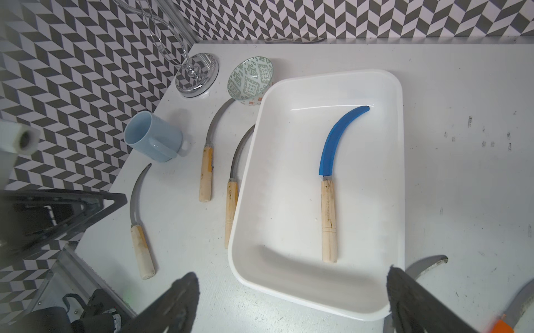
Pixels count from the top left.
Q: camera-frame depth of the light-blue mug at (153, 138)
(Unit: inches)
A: Around 17.9in
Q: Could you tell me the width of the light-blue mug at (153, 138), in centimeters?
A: Around 9.7cm
